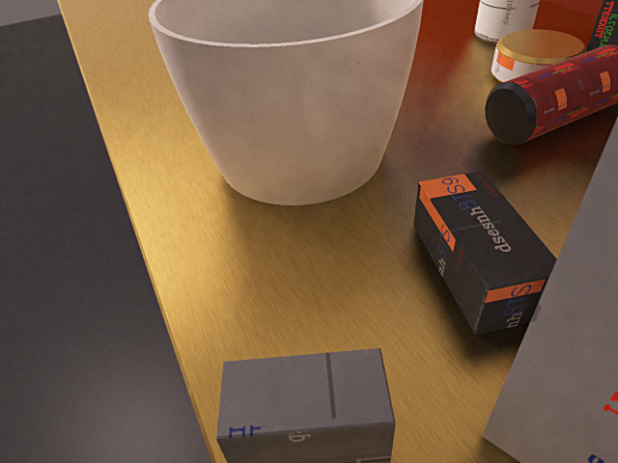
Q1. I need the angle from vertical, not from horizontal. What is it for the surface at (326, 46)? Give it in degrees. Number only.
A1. 3

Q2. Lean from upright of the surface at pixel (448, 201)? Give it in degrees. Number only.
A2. 90

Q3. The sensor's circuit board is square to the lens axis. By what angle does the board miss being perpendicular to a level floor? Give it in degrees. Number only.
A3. 42

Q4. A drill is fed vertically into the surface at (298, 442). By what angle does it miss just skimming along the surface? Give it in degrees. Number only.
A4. 0

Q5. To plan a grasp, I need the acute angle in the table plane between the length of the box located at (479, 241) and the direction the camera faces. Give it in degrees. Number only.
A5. 8

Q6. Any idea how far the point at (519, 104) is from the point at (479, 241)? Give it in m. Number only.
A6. 0.17

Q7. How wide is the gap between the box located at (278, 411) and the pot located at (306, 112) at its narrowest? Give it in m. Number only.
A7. 0.15

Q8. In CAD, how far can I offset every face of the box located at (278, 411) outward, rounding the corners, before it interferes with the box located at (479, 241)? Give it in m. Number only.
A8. 0.07

